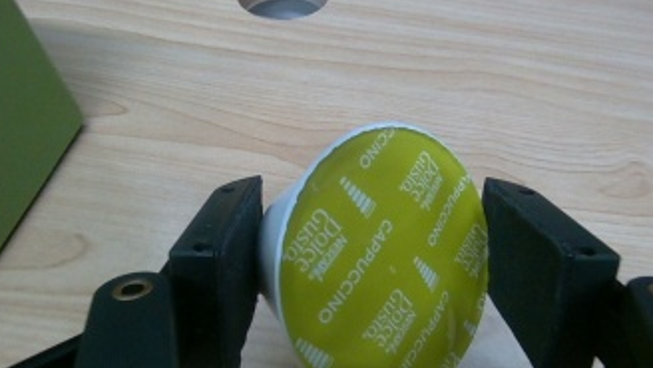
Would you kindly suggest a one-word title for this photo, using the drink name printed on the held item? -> Cappuccino
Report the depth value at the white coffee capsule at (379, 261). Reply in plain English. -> The camera is 3.3 inches from the white coffee capsule at (379, 261).
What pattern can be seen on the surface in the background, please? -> Light wood grain
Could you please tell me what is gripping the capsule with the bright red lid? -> Black gripper fingers, but the lid is green
